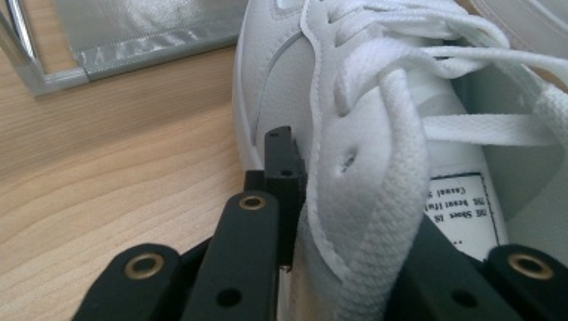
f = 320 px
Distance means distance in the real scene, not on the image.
1. how far apart the point at (409,23) and the point at (204,116)
Straight line: 158mm.
2. How much farther into the scene does the point at (452,177) lie than the point at (540,124)?
Just about 36mm.
3. Going by depth from the camera, is the point at (409,23) the nearer one relative to the point at (390,72)? Yes or no?
No
4. What's the z-distance of the point at (204,116) from the camera?
Around 227mm.
5. Order the point at (23,217) and the point at (391,214) by distance to the camera: which is closest?
The point at (391,214) is nearer the lens.
6. Can you measure the point at (452,177) to the point at (23,217)?
That's roughly 217mm.
